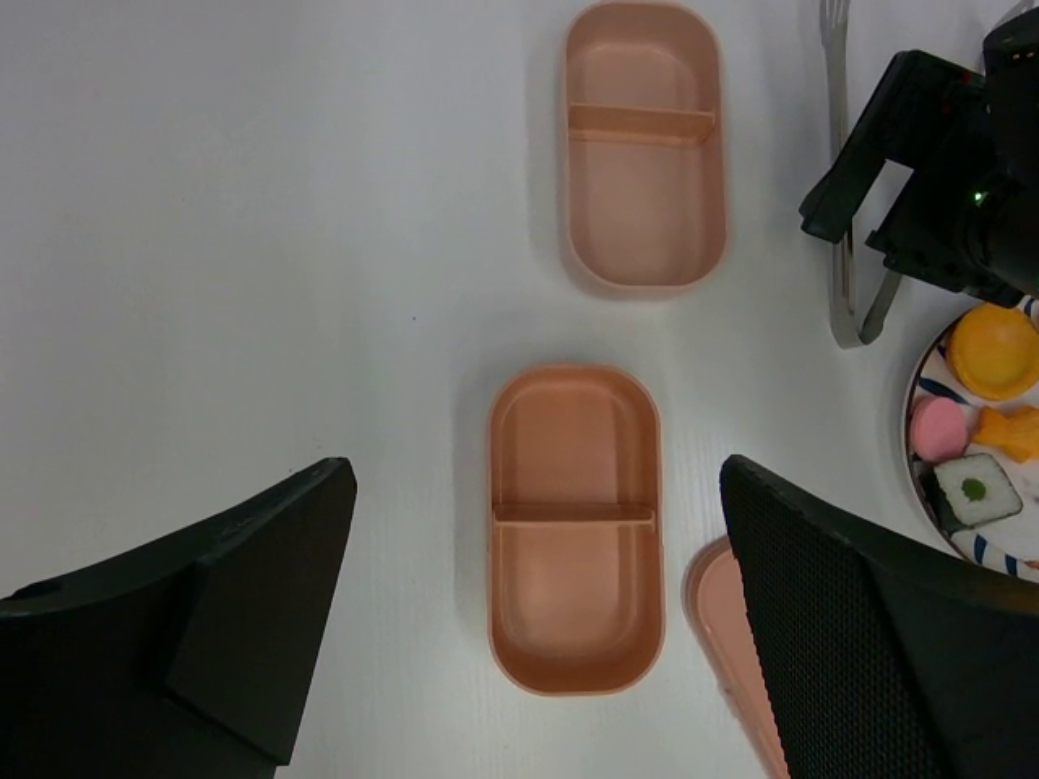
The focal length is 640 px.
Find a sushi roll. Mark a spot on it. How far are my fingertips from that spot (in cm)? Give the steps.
Where the fingertips would meet: pixel (531, 472), depth ≈ 14.9 cm
Sushi roll: pixel (971, 494), depth ≈ 38.8 cm
Forward = object depth - fingertip depth = 38.8 - 14.9 = 23.9 cm
Right of the fingertips ≈ 27.4 cm
Down from the fingertips ≈ 4.5 cm
Total distance = √(forward² + right² + down²) = √(23.9² + 27.4² + 4.5²) = 36.6 cm
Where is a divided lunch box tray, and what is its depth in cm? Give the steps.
Pixel: (575, 580)
Edge pixels: (491, 529), (659, 529)
Size in the image = 659 - 491 = 168 px
Actual size ≈ 10.3 cm
Distance from the camera = focal length × actual size / size in the image = 640 × 10.3 / 168 = 39.2 cm
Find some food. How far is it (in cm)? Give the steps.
Pixel: (939, 437)
Edge pixels: (939, 398), (939, 461)
Size in the image = 461 - 398 = 63 px
Actual size ≈ 4.1 cm
Distance from the camera = focal length × actual size / size in the image = 640 × 4.1 / 63 = 41.7 cm
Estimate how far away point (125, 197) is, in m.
0.407
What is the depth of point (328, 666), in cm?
38.7
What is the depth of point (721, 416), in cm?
42.0
